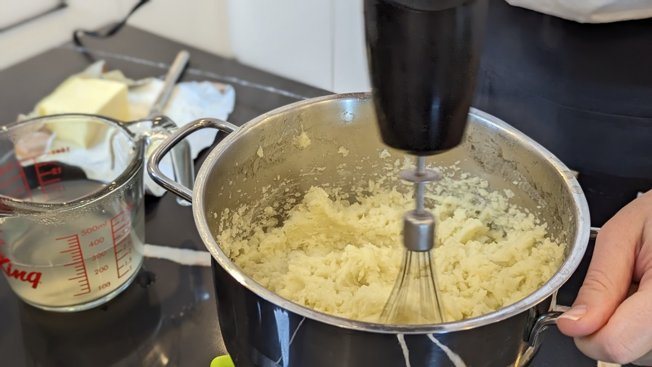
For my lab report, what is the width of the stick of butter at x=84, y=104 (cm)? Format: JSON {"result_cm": 6.3}
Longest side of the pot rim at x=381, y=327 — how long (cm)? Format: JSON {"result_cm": 22.2}
